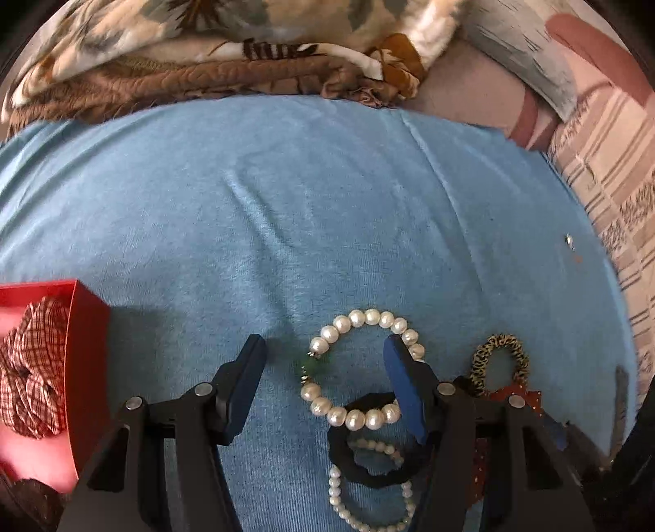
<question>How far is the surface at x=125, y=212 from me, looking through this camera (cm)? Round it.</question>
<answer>14 cm</answer>
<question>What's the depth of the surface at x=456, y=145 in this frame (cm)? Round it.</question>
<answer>26 cm</answer>
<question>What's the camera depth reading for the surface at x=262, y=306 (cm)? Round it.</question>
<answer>13 cm</answer>
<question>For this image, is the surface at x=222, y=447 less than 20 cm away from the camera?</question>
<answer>yes</answer>
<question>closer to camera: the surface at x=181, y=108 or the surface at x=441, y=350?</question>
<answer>the surface at x=441, y=350</answer>
